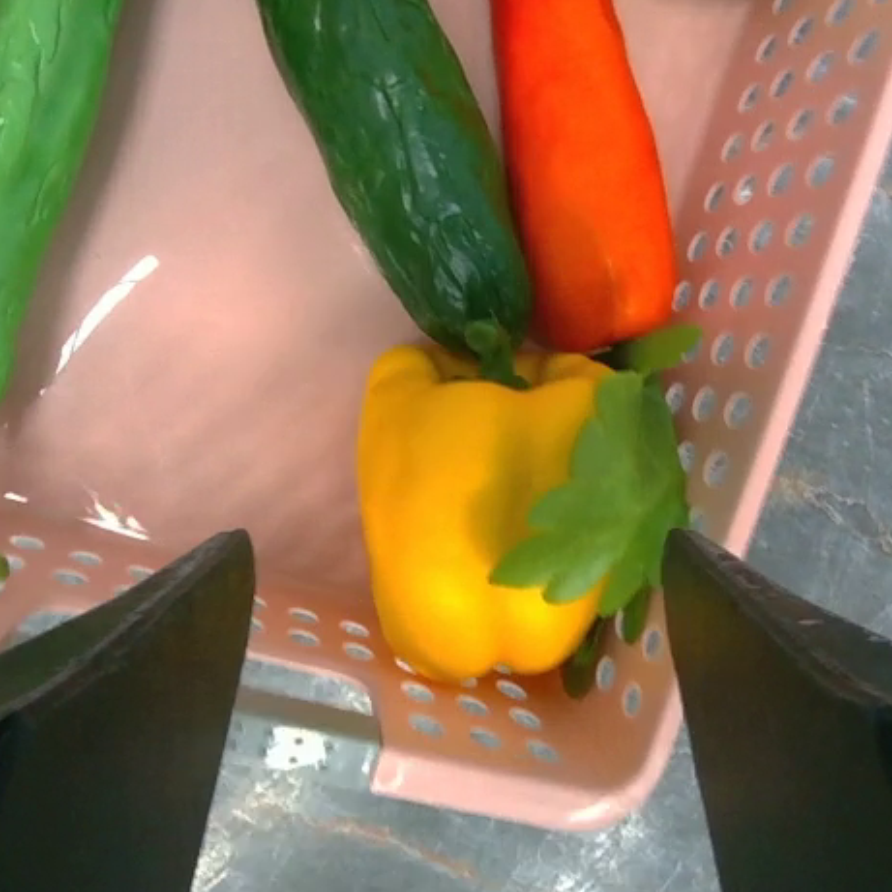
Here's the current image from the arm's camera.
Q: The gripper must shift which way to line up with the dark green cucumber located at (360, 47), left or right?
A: Left
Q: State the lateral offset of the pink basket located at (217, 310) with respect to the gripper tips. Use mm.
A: 68 mm to the left
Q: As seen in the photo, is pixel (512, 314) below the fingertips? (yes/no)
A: No
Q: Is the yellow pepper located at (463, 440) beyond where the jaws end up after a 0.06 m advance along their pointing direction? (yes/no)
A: No
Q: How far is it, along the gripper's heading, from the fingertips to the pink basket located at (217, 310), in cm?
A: About 9.9 cm
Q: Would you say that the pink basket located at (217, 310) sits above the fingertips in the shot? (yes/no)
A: Yes
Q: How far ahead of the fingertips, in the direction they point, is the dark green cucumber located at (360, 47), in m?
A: About 0.118 m
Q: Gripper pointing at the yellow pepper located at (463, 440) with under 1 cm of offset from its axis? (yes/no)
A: No
